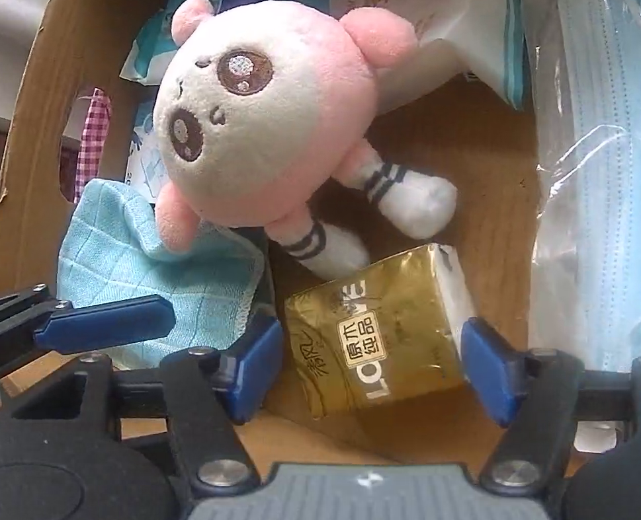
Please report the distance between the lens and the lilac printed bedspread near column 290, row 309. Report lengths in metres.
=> no lilac printed bedspread in this image
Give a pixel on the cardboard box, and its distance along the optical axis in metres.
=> column 32, row 86, 0.262 m
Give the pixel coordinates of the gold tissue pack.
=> column 377, row 337
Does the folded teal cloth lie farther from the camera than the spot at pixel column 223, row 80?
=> yes
